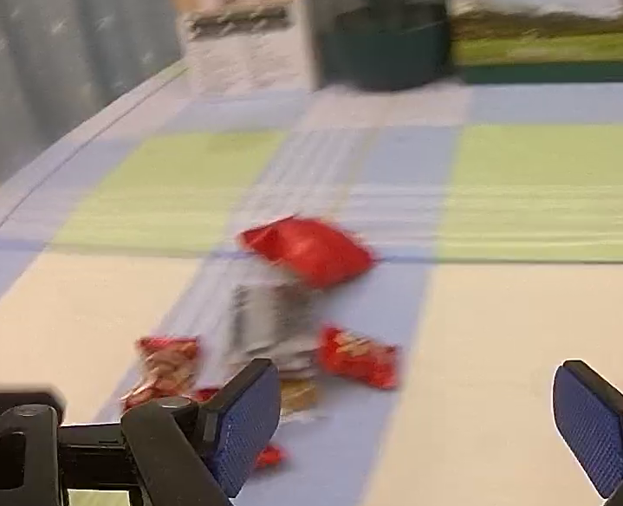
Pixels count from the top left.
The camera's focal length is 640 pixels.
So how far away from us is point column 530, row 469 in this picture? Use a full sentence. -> From the viewpoint of this photo, point column 530, row 469 is 23.8 centimetres away.
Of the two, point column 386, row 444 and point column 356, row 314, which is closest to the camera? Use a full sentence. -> From the camera's viewpoint, the closer of point column 386, row 444 and point column 356, row 314 is point column 386, row 444.
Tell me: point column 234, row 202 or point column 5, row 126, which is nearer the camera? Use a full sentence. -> Comparing point column 234, row 202 and point column 5, row 126, the smaller distance from the camera belongs to point column 234, row 202.
